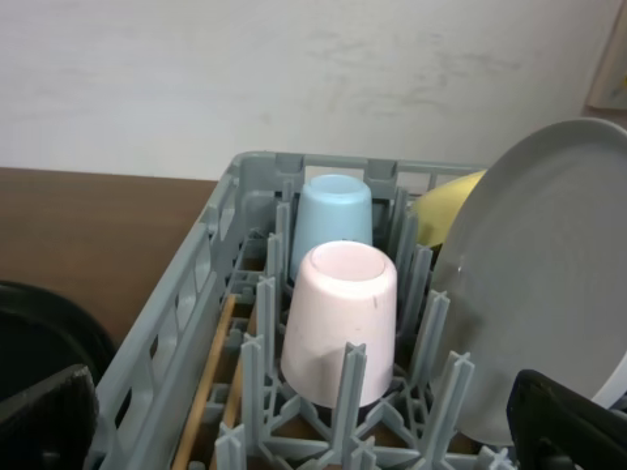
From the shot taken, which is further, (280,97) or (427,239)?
(280,97)

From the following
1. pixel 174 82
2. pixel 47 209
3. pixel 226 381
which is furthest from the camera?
pixel 174 82

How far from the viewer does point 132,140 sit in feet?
1.965

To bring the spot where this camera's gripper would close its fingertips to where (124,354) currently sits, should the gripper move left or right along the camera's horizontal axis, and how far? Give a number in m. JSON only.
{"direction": "left", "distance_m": 0.082}

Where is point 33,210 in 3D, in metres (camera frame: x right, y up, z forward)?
(-0.351, 0.030, 0.514)

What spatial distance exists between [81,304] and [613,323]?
379 mm

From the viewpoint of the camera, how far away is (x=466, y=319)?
31.0 centimetres

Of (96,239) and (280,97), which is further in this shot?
(280,97)

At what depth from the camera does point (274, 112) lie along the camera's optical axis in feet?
1.886

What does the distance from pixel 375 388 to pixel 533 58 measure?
479mm

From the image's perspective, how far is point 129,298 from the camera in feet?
1.240

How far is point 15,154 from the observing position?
0.615 m

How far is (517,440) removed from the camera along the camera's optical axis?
9.2 cm

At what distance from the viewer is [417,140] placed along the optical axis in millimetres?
588

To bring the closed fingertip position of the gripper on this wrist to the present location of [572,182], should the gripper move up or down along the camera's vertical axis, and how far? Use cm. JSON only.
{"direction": "up", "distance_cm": 6.5}

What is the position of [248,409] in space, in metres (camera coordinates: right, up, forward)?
(-0.036, -0.098, 0.236)

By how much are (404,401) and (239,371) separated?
0.111 metres

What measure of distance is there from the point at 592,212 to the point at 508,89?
38.4 centimetres

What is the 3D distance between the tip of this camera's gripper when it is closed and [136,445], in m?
0.139

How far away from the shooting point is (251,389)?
229mm

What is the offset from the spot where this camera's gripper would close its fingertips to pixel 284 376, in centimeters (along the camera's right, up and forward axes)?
(-1.6, -6.3, 19.6)

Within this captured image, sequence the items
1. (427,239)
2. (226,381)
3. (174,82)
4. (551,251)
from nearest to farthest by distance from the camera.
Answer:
(551,251)
(226,381)
(427,239)
(174,82)

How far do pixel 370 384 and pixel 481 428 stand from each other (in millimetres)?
73

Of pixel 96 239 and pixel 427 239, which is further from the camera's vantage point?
pixel 96 239

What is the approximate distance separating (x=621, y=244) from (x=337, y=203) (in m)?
0.179

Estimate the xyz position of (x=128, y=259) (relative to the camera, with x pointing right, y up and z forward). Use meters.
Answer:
(-0.193, -0.025, 0.434)

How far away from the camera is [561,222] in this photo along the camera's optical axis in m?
0.249
